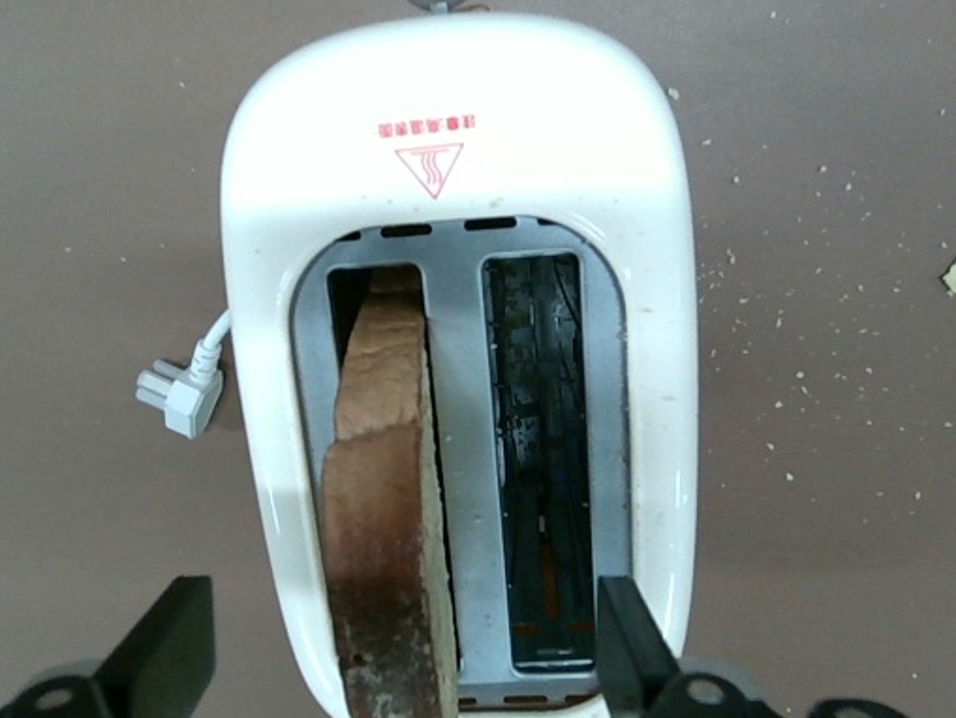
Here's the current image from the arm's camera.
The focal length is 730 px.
Compute the depth of the bread slice seen at (x=384, y=521) in camera coordinates. Give it in cm. Just the number.
14.2
how much do we translate the arm in the plane perpendicular to the gripper's axis to target the bread slice seen at (x=384, y=521)
Give it in cm.
left by 0.3, then up by 2.5
